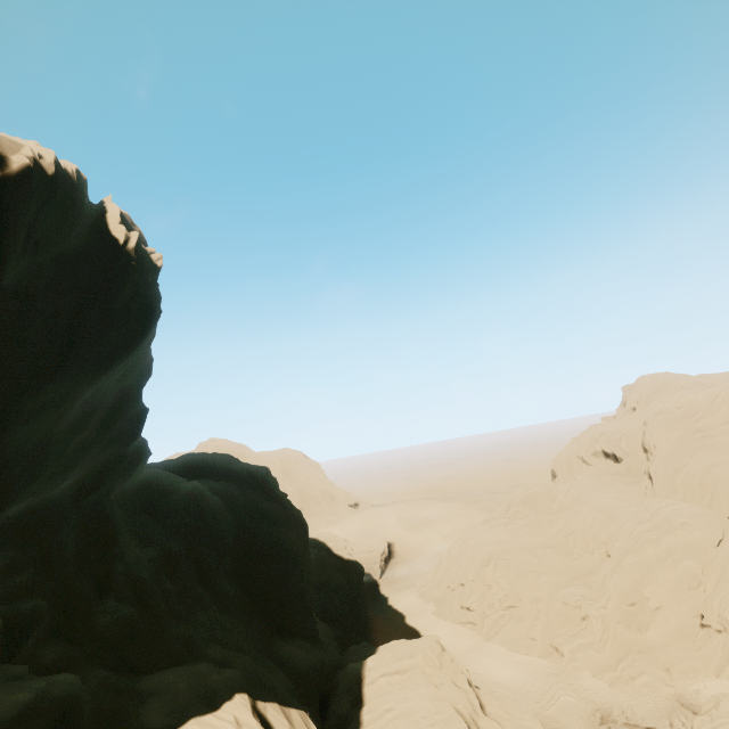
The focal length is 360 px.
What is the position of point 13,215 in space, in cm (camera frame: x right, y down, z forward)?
(-1277, -540, 1325)

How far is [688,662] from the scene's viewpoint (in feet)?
112

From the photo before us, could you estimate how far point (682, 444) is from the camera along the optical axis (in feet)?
163

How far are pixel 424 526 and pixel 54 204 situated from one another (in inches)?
3198

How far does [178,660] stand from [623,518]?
48.1 meters

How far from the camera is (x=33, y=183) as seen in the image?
13867 millimetres

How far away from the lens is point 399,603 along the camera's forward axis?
177ft

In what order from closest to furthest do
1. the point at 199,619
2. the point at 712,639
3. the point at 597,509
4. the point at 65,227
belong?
1. the point at 65,227
2. the point at 199,619
3. the point at 712,639
4. the point at 597,509

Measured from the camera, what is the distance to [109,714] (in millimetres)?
13633

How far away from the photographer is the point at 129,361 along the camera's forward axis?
1820 centimetres

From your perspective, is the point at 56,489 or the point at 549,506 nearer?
the point at 56,489

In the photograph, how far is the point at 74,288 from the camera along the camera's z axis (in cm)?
1547

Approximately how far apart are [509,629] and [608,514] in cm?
1842

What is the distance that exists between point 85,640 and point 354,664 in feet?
63.1

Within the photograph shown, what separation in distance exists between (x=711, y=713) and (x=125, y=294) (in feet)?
127

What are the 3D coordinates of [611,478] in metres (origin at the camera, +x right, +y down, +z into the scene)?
(36.81, 17.09, 54.41)

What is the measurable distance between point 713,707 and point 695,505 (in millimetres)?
27798

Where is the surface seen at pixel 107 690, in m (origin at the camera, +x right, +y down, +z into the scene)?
(-10.10, 12.83, 14.33)

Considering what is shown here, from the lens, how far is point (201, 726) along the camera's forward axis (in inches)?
550

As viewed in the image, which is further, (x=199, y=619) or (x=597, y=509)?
(x=597, y=509)

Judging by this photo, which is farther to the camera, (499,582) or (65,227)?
(499,582)

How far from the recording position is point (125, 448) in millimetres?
22797

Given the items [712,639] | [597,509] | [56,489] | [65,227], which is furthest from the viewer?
[597,509]
